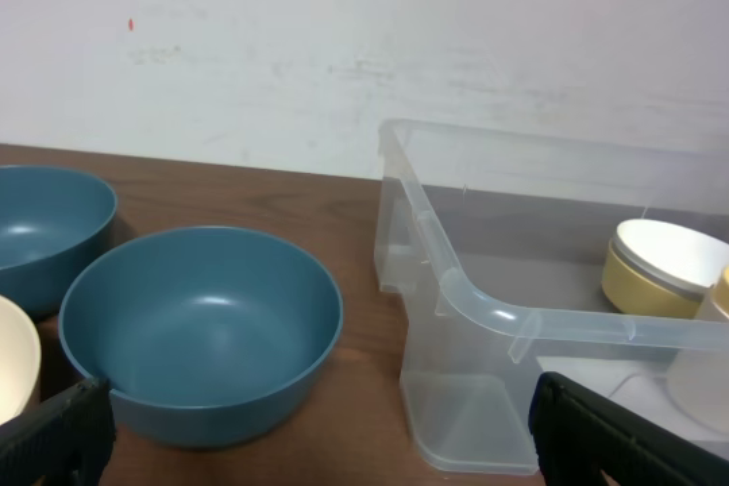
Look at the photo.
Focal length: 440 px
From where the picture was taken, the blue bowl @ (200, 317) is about 34.1 cm away.
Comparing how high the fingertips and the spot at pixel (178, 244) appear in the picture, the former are lower.
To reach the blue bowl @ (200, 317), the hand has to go left.
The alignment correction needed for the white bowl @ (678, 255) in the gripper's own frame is 32.2 cm to the right and 10.6 cm down.
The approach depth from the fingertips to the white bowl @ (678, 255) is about 27.1 cm.
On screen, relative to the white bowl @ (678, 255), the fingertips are lower.
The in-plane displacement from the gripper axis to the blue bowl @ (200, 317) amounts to 8.8 cm to the left and 13.0 cm down.
